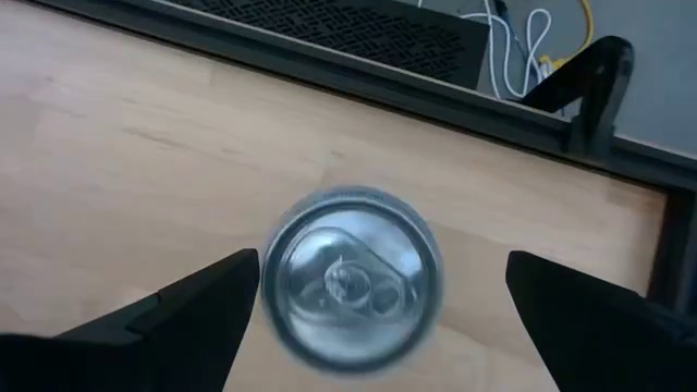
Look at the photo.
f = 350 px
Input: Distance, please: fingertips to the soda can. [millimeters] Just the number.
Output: 11
